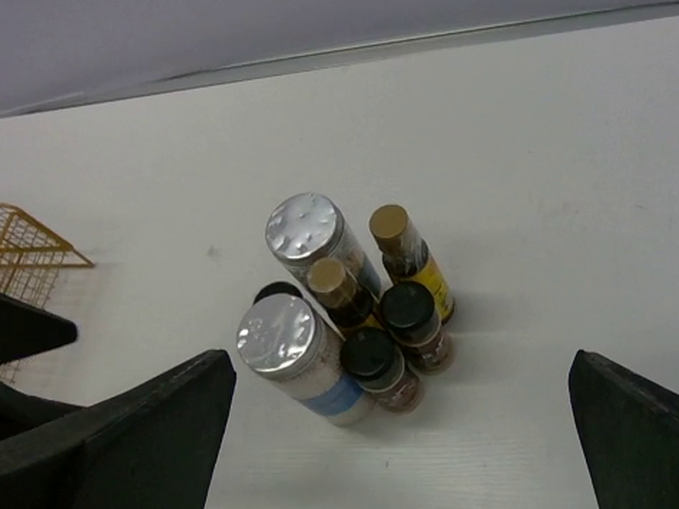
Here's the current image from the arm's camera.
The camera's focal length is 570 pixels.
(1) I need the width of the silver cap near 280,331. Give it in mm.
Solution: 56 millimeters
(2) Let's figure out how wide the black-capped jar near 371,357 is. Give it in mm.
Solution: 38 millimeters
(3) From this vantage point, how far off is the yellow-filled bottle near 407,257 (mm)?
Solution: 409 millimeters
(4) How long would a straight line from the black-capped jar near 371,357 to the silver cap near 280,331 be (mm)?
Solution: 68 millimeters
